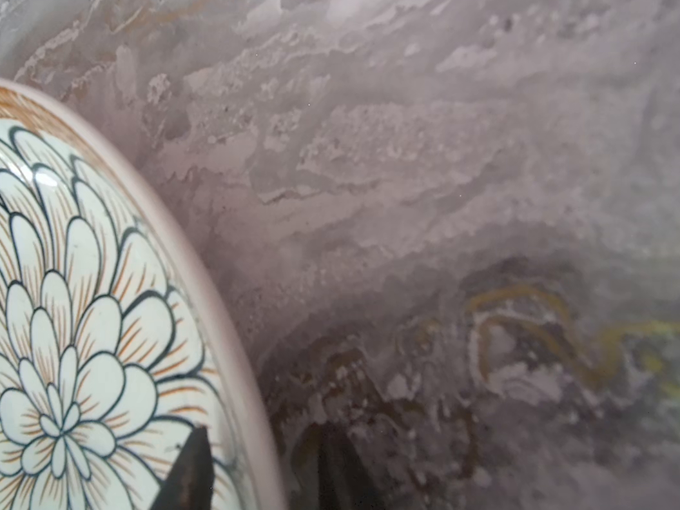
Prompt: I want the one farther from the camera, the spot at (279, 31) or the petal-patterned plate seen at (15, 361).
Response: the petal-patterned plate seen at (15, 361)

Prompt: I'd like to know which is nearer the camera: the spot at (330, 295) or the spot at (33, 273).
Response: the spot at (330, 295)

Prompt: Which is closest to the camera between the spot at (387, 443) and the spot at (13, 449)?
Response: the spot at (387, 443)

